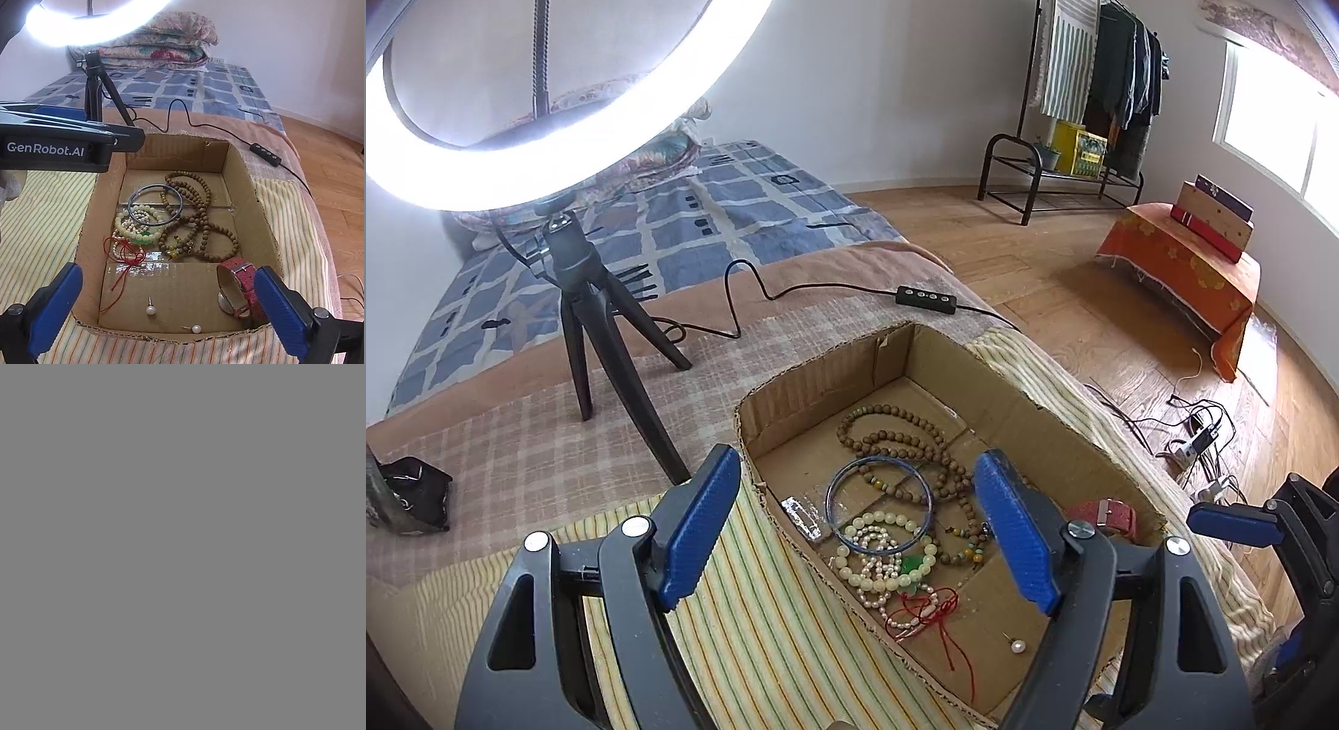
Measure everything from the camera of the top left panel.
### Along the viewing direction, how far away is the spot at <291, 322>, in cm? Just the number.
7

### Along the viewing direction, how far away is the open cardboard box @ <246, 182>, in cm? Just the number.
27

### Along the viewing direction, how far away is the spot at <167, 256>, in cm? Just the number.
23

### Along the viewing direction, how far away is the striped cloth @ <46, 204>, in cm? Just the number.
28

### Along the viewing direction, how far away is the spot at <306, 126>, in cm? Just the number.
148

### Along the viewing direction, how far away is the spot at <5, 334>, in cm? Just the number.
4

